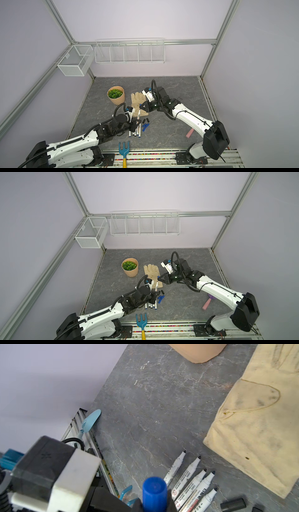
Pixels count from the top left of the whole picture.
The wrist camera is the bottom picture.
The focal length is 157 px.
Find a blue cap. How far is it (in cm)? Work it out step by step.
Location: (154, 489)
Edge pixels: (143, 509), (165, 510)
Apparent span = sqrt((165 - 143)^2 + (510 - 509)^2) = 22 px
Physical span: about 1.1 cm
Depth = focal length * physical span / apparent span = 157 * 1.1 / 22 = 7.9 cm
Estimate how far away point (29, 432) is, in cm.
62.0
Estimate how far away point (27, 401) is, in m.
0.56
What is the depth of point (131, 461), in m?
0.40
